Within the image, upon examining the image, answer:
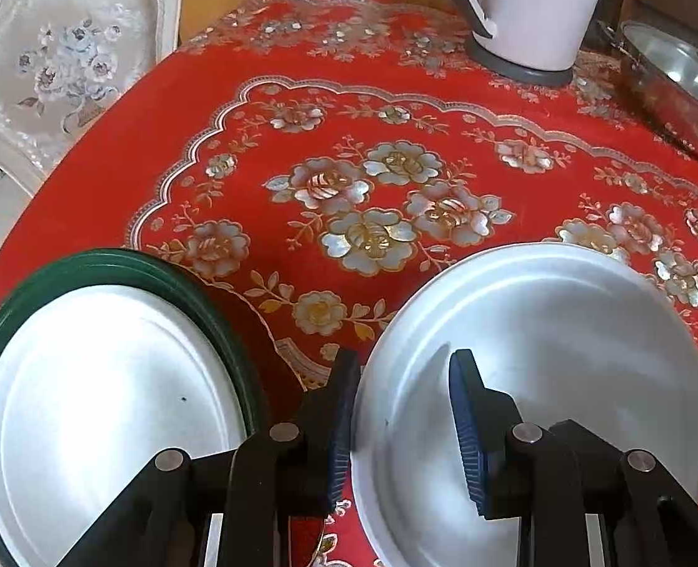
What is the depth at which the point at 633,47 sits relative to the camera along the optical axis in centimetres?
27.7

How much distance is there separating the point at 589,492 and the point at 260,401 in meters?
0.107

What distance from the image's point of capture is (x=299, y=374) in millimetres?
206

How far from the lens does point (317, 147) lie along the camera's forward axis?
11.65 inches

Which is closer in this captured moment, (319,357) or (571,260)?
(571,260)

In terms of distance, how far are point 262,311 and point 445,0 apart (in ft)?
2.966

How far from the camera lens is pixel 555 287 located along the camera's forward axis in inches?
4.89

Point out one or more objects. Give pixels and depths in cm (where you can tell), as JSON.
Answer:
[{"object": "ornate white chair", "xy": [64, 61]}, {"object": "green-rimmed white plate", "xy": [95, 411], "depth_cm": 18.2}, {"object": "round table", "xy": [345, 124], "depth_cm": 31.1}, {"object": "lidded steel pan", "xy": [695, 105], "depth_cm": 24.0}, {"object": "silver metal plate", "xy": [558, 361], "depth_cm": 13.5}]

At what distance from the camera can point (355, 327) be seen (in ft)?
0.719

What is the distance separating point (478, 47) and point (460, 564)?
471 mm

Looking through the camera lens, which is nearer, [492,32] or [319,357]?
[319,357]

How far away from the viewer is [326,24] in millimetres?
429

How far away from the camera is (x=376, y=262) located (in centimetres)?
24.0

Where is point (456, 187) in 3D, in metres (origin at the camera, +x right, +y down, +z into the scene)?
(0.078, -0.071, 0.270)

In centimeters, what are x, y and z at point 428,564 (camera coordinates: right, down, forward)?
(2.0, 8.4, 9.1)

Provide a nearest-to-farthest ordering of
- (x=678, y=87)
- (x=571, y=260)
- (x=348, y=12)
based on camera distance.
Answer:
(x=571, y=260) → (x=678, y=87) → (x=348, y=12)

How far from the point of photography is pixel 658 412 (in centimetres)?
10.8

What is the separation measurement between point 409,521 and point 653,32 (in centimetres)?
60.4
